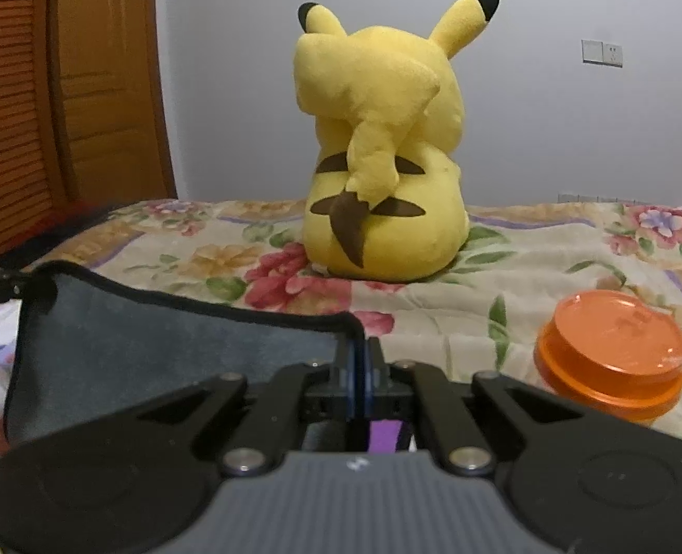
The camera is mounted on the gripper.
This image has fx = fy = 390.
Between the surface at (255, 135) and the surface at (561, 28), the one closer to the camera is the surface at (561, 28).
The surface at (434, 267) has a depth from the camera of 52 centimetres.
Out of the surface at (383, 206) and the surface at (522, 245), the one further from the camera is the surface at (522, 245).
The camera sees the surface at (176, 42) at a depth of 151 centimetres.
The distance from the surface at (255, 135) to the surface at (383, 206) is 133 centimetres.
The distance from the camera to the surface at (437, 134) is 50 centimetres.
